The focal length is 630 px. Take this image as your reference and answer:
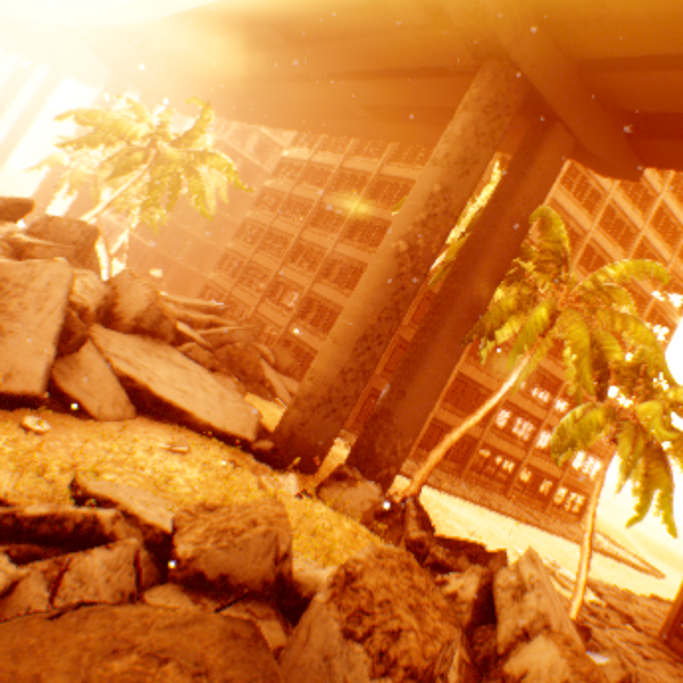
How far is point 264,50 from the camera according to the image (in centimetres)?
3361

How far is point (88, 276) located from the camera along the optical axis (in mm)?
18076

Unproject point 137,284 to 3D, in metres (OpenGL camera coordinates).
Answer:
(-5.70, 1.77, -19.02)

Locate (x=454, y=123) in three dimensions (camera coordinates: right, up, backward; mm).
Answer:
(3461, 6632, -18282)

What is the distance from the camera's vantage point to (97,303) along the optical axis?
57.1 feet

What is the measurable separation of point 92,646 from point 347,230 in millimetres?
38810

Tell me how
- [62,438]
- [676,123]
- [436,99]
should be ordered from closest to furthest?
[62,438] < [676,123] < [436,99]

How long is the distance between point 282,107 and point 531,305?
30.4 metres

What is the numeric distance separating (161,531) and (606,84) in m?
17.9

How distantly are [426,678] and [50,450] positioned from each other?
27.1 feet

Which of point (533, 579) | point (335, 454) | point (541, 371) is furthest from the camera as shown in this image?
point (541, 371)

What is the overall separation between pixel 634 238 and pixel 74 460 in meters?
40.5

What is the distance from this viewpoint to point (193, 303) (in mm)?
31696

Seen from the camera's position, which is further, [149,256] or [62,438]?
[149,256]

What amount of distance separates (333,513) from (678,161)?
656 inches

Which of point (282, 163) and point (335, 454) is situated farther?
point (282, 163)

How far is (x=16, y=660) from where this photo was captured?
3.89 metres

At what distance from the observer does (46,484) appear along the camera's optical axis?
406 inches

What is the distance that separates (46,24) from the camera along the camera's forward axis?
195ft

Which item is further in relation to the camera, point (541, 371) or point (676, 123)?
point (541, 371)

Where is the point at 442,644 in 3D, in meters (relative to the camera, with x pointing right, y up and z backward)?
(0.96, -2.70, -5.99)

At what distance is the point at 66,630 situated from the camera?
4135mm

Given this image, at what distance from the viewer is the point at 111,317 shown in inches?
726
